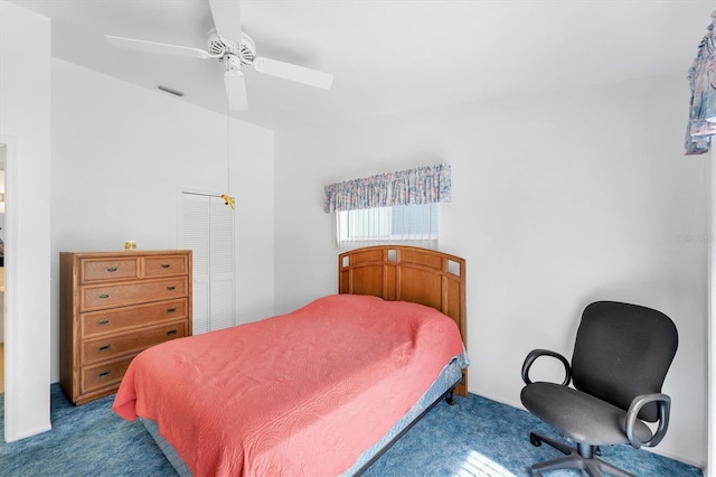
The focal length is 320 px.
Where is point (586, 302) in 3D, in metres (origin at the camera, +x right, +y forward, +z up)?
(1.78, 2.47, -0.50)

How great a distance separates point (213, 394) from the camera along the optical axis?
1.60m

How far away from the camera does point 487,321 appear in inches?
114

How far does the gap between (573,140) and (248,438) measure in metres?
2.95

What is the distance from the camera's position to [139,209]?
3.29 m

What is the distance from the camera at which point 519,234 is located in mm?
2744

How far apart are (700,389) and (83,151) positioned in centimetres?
518

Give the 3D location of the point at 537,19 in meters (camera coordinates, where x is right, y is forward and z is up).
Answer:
(1.06, 1.88, 1.30)

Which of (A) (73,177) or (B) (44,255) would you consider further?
(A) (73,177)

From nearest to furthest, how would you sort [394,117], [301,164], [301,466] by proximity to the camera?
[301,466] < [394,117] < [301,164]

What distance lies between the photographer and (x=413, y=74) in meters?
2.61

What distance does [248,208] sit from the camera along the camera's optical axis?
170 inches

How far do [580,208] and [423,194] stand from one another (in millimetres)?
1283

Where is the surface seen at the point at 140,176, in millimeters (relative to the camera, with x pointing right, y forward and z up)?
(-2257, 3297, 644)

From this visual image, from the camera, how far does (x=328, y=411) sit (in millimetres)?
1500

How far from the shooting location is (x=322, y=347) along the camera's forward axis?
2.31 m

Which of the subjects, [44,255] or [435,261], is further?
[435,261]

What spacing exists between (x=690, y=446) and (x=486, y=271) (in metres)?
1.69

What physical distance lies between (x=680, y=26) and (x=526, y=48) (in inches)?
31.9

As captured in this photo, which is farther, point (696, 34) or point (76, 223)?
point (76, 223)

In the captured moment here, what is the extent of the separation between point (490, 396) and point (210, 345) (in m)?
2.44

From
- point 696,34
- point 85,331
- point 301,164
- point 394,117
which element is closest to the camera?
point 696,34

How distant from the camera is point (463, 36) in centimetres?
208
